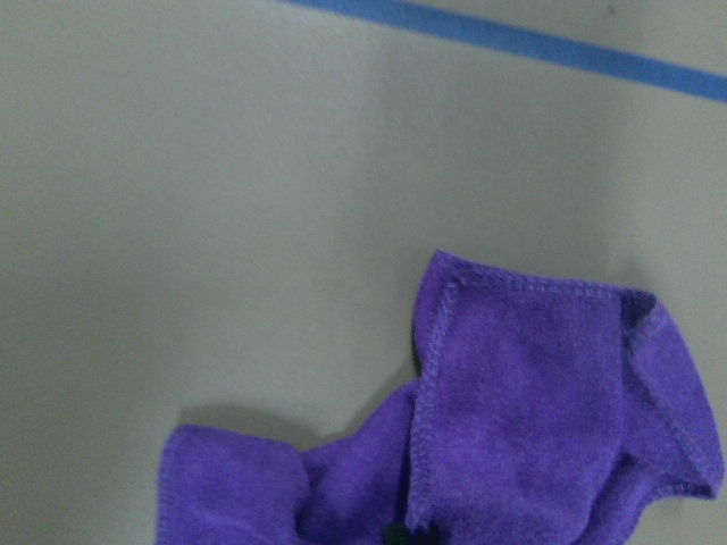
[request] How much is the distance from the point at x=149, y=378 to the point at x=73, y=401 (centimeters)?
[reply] Looks like 3.1 cm.
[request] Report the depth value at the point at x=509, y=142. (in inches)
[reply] 8.2 in.
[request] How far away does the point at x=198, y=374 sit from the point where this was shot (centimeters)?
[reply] Close to 20.9 cm.
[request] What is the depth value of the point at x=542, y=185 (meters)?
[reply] Around 0.211 m.
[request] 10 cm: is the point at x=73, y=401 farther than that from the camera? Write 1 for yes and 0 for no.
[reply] 1
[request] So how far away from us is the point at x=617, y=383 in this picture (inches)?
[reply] Estimated at 7.6 in.
